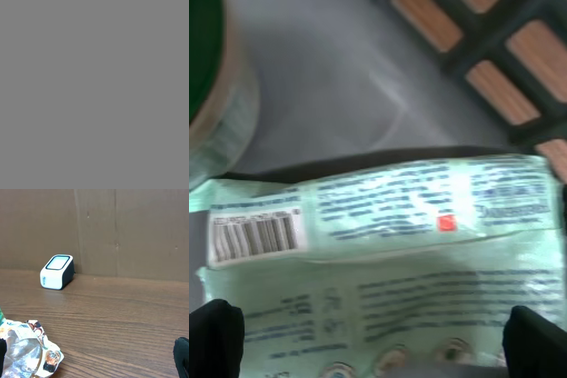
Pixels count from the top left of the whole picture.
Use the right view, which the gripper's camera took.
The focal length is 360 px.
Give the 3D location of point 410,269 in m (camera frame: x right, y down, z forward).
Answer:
(0.010, 0.025, 0.112)

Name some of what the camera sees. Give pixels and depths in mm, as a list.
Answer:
- pale green packet [381,234]: 111 mm

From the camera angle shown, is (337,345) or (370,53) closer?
(337,345)

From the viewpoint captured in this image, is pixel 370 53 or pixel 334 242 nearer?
pixel 334 242

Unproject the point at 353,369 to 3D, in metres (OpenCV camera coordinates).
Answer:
(-0.007, 0.055, 0.109)

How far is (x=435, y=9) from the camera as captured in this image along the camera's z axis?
0.111 meters

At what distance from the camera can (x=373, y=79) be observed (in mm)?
132

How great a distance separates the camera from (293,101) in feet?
0.418

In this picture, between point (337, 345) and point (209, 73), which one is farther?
point (337, 345)

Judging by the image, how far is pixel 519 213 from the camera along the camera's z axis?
0.372 ft

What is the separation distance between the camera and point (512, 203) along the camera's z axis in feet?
0.373

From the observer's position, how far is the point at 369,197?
11.1 cm

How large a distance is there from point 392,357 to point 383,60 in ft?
0.331

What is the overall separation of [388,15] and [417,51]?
16 millimetres

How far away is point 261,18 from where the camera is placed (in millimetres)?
126

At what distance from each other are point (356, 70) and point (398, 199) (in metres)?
0.052

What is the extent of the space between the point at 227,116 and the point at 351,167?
54 mm

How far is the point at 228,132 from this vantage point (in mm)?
92
